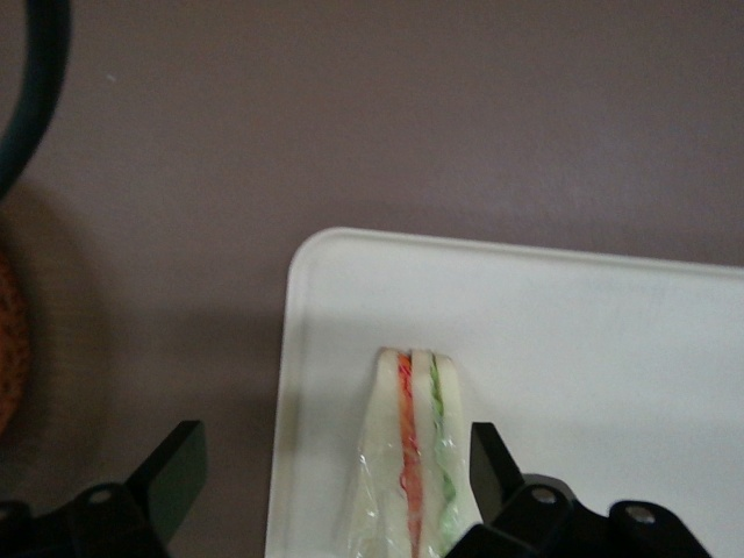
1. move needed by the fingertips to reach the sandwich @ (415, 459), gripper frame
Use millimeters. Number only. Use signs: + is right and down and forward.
37, 70, 97
